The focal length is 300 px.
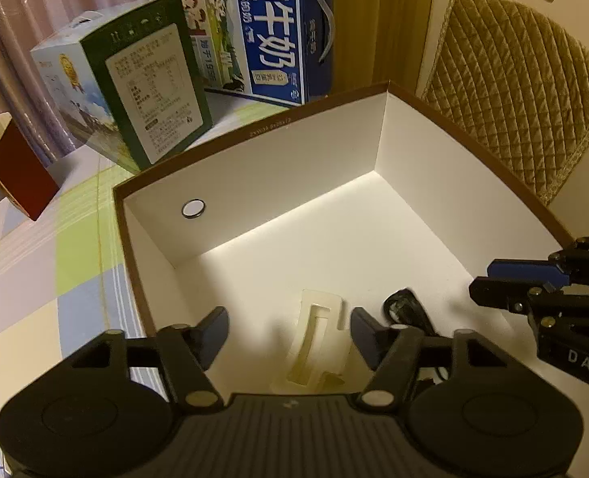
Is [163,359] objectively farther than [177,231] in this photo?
No

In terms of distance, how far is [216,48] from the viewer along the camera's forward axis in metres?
0.362

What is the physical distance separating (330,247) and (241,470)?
24.2 centimetres

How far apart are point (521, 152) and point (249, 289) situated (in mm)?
623

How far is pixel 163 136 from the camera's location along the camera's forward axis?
0.323 meters

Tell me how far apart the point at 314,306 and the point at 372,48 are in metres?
0.614

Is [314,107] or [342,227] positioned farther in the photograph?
[342,227]

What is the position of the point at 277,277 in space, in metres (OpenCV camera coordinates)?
(-0.015, 0.034, 0.261)

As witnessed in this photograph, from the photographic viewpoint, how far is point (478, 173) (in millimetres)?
196

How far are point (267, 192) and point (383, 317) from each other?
0.146 metres

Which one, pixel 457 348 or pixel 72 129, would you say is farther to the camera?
pixel 72 129

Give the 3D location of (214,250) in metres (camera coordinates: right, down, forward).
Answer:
(-0.075, 0.011, 0.277)

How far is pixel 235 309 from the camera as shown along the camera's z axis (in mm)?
246

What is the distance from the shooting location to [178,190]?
206mm

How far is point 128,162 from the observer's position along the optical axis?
319 millimetres

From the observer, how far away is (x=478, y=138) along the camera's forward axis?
0.584m

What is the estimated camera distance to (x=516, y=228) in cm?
18.1

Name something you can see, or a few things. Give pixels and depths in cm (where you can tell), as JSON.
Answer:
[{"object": "cream plastic holder", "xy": [318, 339], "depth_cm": 20.8}, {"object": "open brown box", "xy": [258, 165], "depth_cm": 23.1}, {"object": "coiled black cable", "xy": [405, 310]}]
